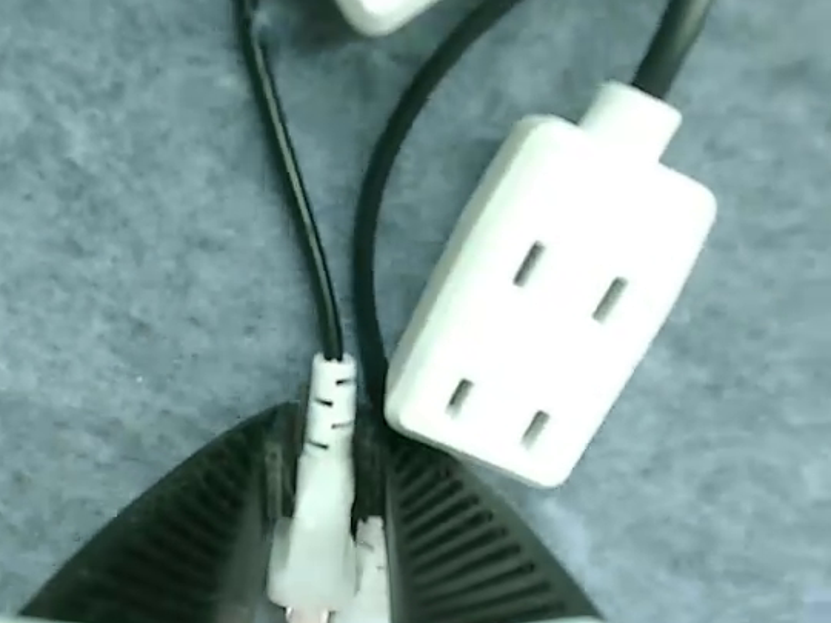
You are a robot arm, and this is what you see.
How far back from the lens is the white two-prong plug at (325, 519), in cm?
11.5 cm
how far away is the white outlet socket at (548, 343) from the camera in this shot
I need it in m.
0.096 m
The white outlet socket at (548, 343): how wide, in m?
0.031 m
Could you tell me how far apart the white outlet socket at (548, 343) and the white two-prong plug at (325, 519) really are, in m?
0.048 m
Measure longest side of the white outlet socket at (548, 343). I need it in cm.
5.4 cm
